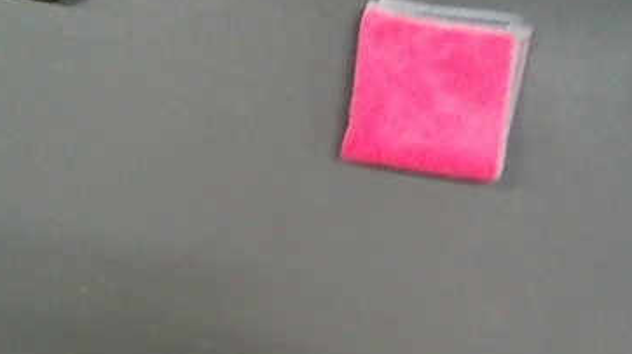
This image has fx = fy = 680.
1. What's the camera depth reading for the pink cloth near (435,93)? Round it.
0.50 metres.
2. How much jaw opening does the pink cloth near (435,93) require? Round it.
0.12 metres.
